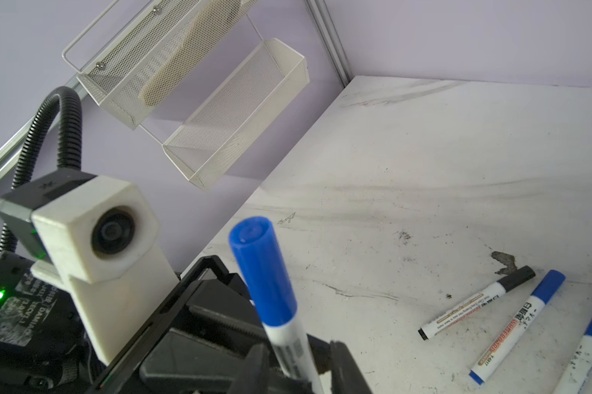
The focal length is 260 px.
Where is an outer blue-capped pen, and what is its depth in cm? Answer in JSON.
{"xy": [576, 373], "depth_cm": 22.6}
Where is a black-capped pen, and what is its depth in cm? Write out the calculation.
Position in the image: (477, 305)
Opposite edges: (420, 334), (531, 269)
Apparent span = √((531 - 420)² + (334 - 269)²) = 129 px
True span ≈ 13.8 cm
Distance = focal length · true span / apparent span = 260 · 13.8 / 129 = 27.8 cm
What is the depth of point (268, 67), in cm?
59.8
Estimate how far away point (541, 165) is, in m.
0.338
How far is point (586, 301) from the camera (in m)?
0.253
